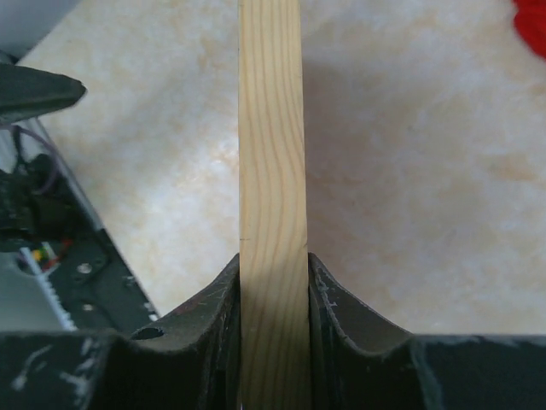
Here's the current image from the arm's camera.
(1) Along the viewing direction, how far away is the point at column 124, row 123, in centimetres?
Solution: 52.7cm.
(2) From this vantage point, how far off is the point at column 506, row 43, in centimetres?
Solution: 39.8cm.
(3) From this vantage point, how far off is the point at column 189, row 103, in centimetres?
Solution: 50.1cm.
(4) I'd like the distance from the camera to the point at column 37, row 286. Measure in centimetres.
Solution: 54.7cm.
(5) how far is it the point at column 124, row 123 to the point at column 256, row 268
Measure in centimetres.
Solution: 48.3cm.
